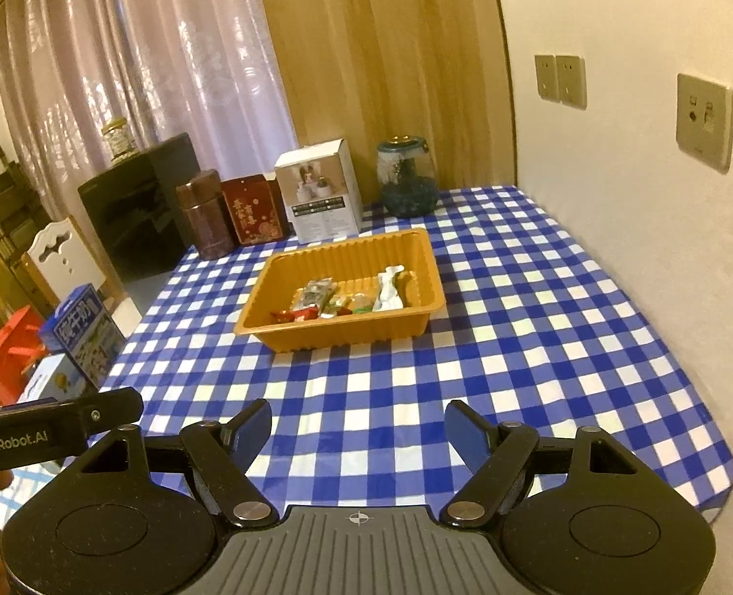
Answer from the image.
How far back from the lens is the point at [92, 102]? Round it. approximately 129 cm
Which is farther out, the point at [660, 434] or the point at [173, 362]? the point at [173, 362]
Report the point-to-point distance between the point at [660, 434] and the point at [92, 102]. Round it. approximately 233 cm
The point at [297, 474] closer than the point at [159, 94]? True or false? true
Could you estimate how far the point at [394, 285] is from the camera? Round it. approximately 55 cm
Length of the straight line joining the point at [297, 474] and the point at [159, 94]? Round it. approximately 182 cm
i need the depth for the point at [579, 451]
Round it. approximately 7 cm
